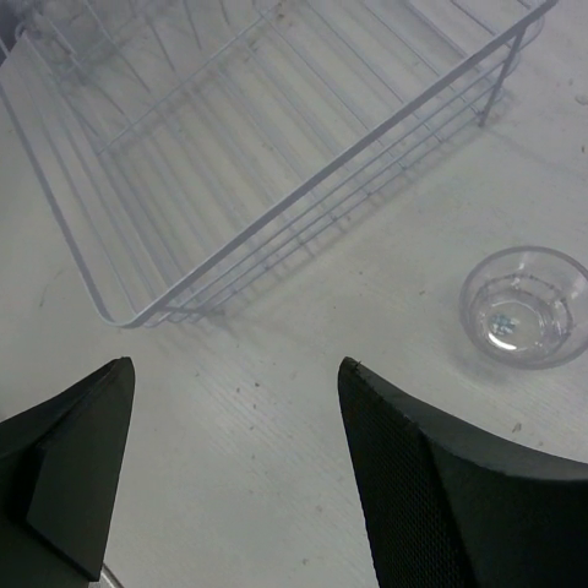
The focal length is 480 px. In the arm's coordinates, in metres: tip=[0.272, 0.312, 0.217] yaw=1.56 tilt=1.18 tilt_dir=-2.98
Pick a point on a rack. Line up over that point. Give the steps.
Rack: pixel (201, 135)
Spot straight below the gripper: (350, 399)
Offset right in the picture ~ -0.116 m
Offset up in the picture ~ 0.233 m
Picture right, in the arm's axes = (cos(yaw), sin(yaw)) = (cos(1.56), sin(1.56)) = (0.011, 1.000)
Picture up, in the arm's axes = (-sin(yaw), cos(yaw)) = (-1.000, 0.011)
Move = offset right * picture right + offset up * picture up = -0.116 * (0.011, 1.000) + 0.233 * (-1.000, 0.011) = (-0.234, -0.113) m
Goal = tip + move = (0.272, 0.312) + (-0.234, -0.113) = (0.038, 0.199) m
Length of the move = sqrt((-0.234)**2 + (-0.113)**2) = 0.260 m
Lined up to begin with (within 0.02 m)? 0.260 >= 0.02, so no
